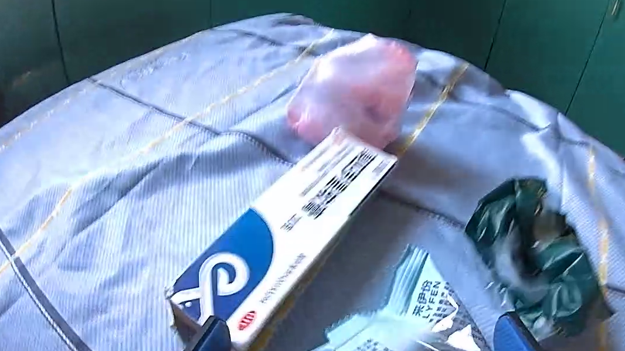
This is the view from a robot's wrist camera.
If the crumpled green bag at (540, 245) were picked up and set down at the pink plastic wad at (352, 93), it would have traveled across the image to the left.
Carrying the crumpled green bag at (540, 245) to the white-and-blue carton at (282, 245) means a horizontal move to the left in the frame.
The answer for where the pink plastic wad at (352, 93) is vertically in the image relative to the white-and-blue carton at (282, 245) is up.
